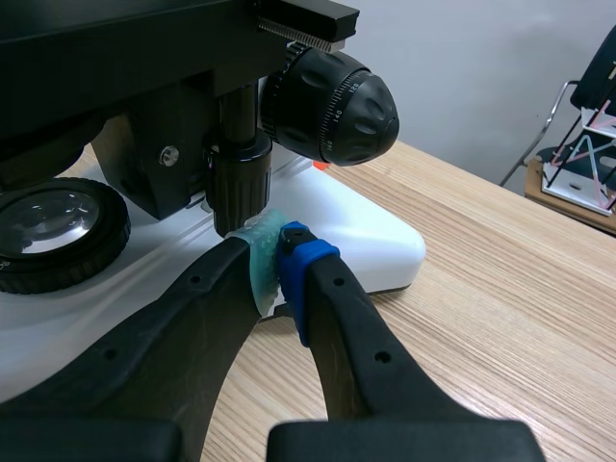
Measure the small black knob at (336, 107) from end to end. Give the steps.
Real span ≈ 6.2 cm
Endpoints: (264, 93), (397, 120)
Span in pixels = √((397 − 264)² + (120 − 93)²) = 136 px
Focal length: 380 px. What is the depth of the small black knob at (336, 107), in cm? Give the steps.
Depth = focal length × real span / span in pixels = 380 × 6.2 / 136 = 17.3 cm
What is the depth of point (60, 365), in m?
0.155
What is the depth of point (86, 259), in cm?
15.5
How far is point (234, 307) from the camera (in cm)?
10.2
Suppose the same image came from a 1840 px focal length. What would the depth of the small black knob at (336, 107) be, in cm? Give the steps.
Depth = focal length × real span / span in pixels = 1840 × 6.2 / 136 = 83.9 cm
